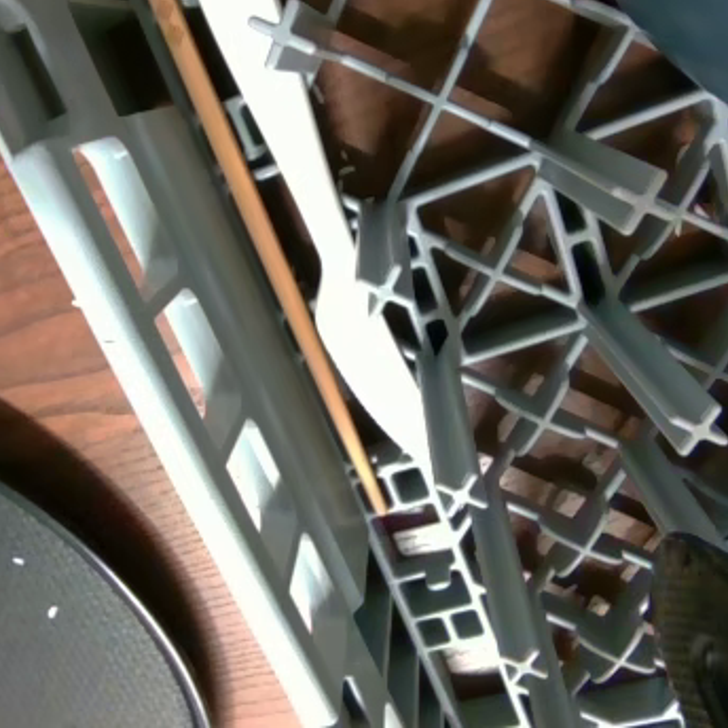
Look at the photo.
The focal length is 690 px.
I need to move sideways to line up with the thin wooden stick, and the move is three centimetres to the left.
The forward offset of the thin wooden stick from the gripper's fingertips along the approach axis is fourteen centimetres.
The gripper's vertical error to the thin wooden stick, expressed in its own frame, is five centimetres up.
